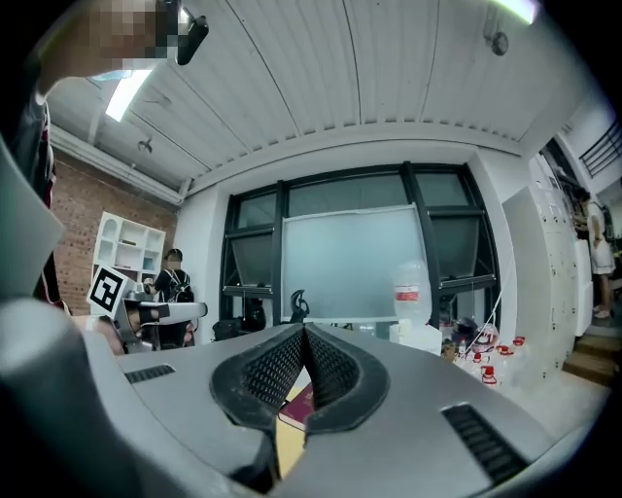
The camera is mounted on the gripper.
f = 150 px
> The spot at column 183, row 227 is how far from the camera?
Estimated at 6.5 ft.
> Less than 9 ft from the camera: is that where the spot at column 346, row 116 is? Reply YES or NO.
YES
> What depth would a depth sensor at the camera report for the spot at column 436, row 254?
The depth is 3.9 ft.
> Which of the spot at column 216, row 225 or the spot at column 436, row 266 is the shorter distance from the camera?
The spot at column 436, row 266 is closest.
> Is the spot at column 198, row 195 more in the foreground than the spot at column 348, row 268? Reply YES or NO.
NO
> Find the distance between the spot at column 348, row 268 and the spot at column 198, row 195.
Roughly 8.3 ft in a straight line.
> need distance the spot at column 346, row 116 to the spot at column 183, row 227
Roughly 9.2 ft.
